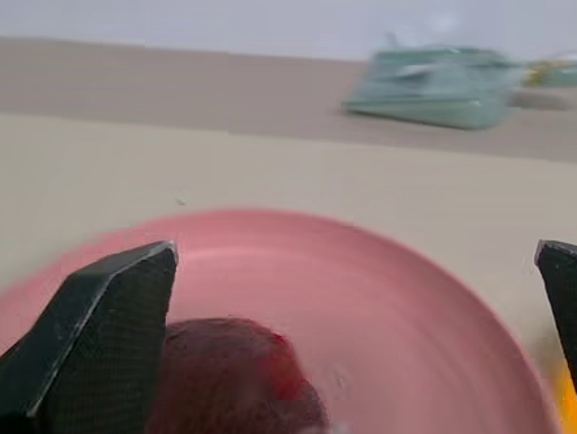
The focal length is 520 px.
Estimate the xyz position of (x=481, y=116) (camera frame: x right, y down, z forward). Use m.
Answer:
(0.148, -0.077, 0.391)

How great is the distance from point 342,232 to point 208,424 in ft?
0.414

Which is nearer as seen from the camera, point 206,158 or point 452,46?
point 206,158

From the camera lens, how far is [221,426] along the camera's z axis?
0.123 m

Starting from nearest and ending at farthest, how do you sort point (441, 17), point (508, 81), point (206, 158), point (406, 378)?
point (406, 378) < point (206, 158) < point (508, 81) < point (441, 17)

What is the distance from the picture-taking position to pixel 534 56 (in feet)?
1.607

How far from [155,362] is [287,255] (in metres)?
0.144

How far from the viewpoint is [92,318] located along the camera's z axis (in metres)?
0.069

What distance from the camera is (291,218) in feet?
0.780

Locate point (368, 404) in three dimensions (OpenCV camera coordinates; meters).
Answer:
(0.027, 0.063, 0.174)

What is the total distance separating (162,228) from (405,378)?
0.118 meters

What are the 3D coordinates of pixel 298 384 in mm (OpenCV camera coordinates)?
(3, 45, 139)

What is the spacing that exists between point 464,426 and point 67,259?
157mm

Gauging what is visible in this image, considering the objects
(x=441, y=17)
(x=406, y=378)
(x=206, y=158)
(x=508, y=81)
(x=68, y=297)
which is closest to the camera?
(x=68, y=297)

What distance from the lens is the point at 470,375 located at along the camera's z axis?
0.576 ft

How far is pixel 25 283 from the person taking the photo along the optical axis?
0.641ft

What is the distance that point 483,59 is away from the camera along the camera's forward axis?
1.443 feet

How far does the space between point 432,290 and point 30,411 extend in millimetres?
172

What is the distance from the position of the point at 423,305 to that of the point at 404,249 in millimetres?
27

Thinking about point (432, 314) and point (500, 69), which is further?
point (500, 69)

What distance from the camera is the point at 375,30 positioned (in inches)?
19.53

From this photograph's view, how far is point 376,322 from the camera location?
0.665 feet

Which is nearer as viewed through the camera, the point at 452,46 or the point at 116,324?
the point at 116,324
